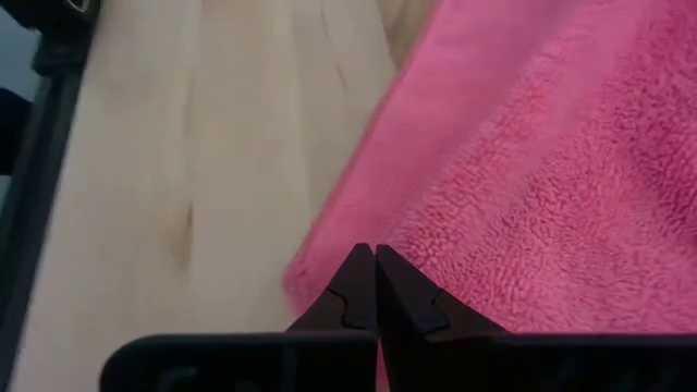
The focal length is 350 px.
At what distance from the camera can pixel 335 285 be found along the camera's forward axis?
0.251ft

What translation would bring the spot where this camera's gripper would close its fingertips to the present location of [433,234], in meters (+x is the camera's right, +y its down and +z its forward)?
(0.020, -0.005, 0.015)

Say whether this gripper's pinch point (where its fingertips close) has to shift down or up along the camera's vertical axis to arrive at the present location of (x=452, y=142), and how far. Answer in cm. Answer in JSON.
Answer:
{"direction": "up", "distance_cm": 4.1}

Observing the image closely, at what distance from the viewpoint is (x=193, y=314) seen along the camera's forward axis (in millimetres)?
120

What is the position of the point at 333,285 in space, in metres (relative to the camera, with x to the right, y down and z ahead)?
(-0.003, 0.019, 0.077)

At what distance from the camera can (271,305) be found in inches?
4.73

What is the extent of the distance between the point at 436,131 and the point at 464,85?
0.095ft

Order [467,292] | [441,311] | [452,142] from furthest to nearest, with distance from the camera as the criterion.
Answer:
[452,142] > [467,292] > [441,311]

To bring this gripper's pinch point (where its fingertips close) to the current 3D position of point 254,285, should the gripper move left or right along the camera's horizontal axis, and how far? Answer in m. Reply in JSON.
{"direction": "left", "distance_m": 0.043}

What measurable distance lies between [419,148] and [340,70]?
0.181 feet

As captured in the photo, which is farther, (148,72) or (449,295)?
(148,72)

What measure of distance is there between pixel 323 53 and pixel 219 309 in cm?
12.3

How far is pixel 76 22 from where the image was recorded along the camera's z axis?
0.564 feet

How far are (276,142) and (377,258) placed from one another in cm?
7.7

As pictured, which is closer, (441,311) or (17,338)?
(441,311)

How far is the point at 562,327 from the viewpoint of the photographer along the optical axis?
11.3 cm

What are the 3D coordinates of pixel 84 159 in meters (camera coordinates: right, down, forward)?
(-0.111, -0.016, 0.148)

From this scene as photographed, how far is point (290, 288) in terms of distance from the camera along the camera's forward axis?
0.402 feet

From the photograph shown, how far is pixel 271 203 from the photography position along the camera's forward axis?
137mm

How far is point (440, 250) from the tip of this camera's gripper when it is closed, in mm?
25

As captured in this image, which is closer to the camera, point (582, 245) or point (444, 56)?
point (582, 245)

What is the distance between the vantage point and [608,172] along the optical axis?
0.448 feet

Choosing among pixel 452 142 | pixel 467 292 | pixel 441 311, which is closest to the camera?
pixel 441 311

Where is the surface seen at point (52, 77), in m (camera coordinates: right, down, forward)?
(-0.141, -0.057, 0.168)

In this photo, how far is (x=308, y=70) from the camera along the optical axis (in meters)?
0.166

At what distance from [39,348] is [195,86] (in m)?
0.116

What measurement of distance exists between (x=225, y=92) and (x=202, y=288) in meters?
0.089
